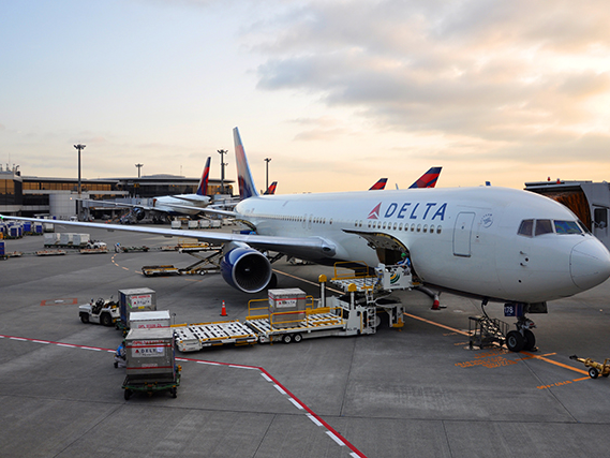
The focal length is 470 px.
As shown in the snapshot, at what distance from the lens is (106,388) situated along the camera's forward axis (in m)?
11.3

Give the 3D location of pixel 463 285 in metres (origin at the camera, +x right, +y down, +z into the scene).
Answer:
(4.71, 1.69, 13.98)

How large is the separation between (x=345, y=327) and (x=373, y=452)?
24.0 feet

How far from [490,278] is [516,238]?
1.33 metres

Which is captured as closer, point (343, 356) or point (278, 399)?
point (278, 399)

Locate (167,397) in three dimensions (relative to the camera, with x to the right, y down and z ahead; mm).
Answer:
(-3116, 3828, 10809)

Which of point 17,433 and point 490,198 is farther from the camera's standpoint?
point 490,198

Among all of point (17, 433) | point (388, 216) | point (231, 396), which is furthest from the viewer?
point (388, 216)

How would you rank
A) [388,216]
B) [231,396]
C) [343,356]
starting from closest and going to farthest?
[231,396], [343,356], [388,216]

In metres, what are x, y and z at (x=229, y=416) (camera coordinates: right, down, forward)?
(-1.53, 3.83, 9.68)

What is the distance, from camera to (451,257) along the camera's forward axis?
46.0ft

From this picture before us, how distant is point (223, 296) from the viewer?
2241 centimetres

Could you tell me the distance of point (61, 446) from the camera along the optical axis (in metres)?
8.50

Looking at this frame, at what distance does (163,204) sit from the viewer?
71162 mm

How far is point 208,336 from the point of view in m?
14.5

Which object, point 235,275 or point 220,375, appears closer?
point 220,375

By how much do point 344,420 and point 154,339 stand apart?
15.0 feet

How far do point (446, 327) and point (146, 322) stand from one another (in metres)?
10.1

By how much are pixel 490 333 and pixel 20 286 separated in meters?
23.3

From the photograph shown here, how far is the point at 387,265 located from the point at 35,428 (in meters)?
11.5

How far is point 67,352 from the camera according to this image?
1404 cm

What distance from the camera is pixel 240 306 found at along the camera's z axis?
66.8ft

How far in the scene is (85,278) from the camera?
2805 centimetres
